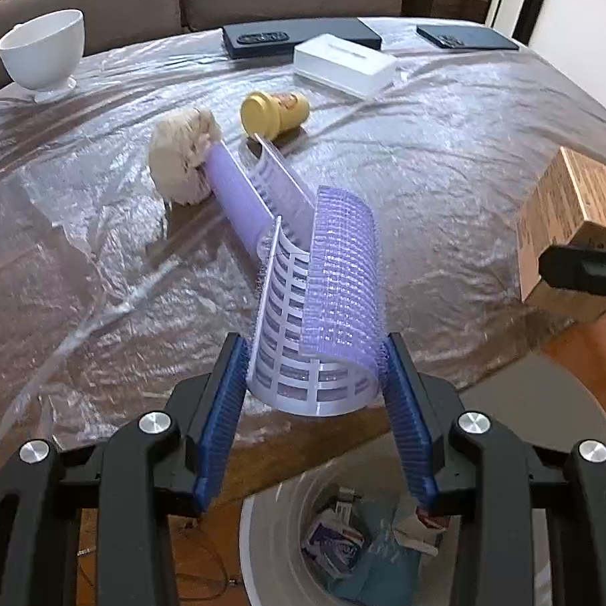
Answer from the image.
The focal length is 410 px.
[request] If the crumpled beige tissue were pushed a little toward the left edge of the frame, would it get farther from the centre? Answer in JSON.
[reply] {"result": "yes"}
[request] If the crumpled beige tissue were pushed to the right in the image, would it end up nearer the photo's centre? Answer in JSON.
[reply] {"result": "yes"}
